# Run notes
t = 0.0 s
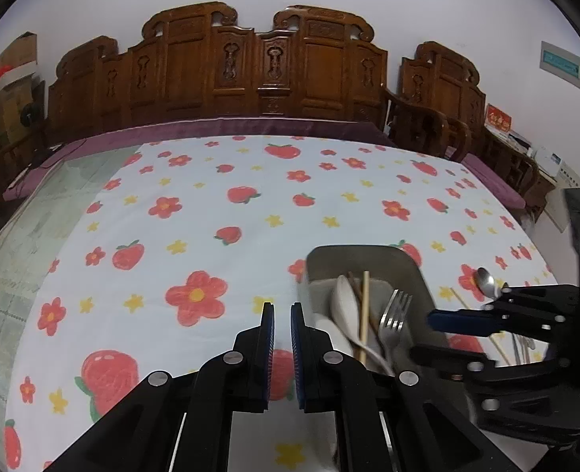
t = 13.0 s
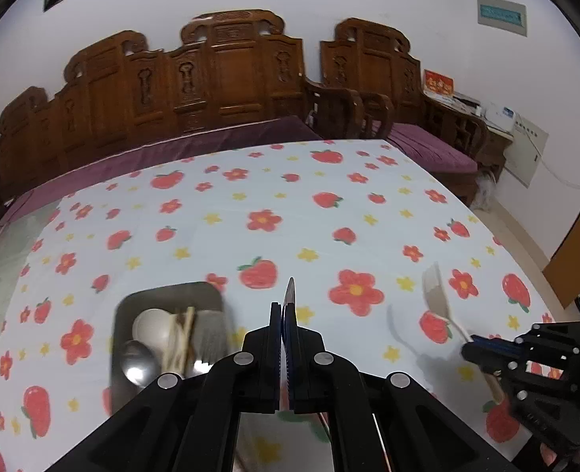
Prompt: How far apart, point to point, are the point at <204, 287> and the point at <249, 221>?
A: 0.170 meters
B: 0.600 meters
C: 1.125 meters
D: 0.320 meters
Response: A

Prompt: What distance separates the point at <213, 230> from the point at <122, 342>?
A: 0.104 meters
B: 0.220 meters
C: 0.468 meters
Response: B

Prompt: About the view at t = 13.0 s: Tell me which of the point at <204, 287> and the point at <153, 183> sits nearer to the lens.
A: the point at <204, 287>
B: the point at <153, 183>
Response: A

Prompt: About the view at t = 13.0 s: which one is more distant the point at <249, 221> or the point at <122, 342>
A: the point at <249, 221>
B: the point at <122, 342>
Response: A

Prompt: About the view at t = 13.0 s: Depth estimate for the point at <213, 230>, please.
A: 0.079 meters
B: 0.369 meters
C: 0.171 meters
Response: B

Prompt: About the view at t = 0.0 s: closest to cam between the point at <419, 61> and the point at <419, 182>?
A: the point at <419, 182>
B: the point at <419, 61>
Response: A

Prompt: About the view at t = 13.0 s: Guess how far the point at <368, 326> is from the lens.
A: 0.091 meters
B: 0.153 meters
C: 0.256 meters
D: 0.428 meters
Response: C

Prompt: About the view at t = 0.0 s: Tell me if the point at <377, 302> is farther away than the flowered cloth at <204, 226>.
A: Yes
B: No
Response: B

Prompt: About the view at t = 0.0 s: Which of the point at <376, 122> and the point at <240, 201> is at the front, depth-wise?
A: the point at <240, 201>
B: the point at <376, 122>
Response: A

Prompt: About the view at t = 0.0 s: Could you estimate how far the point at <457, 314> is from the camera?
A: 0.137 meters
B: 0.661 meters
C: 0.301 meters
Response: A

